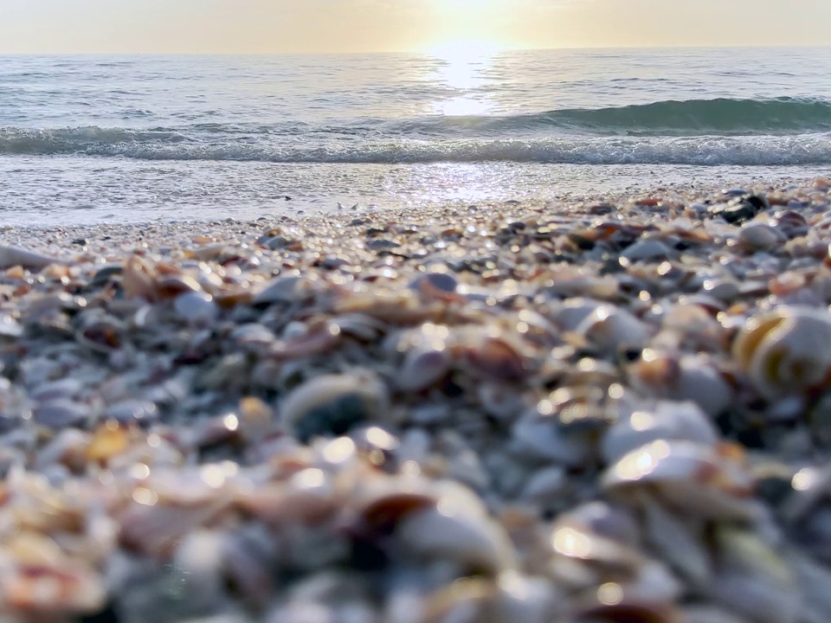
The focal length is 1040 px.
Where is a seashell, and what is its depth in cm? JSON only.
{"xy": [686, 478], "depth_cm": 23.6}
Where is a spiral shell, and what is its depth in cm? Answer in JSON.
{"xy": [788, 350], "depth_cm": 29.2}
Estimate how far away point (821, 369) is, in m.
0.29
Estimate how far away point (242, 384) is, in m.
0.35
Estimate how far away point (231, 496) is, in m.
0.24
